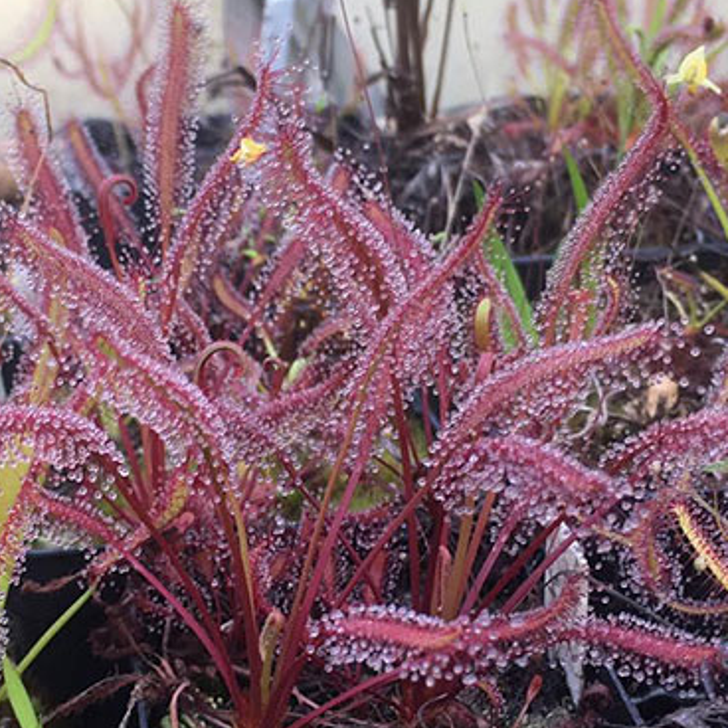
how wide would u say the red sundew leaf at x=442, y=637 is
roughly 0.3 in

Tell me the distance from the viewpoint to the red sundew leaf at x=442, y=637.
roughly 11.3 in

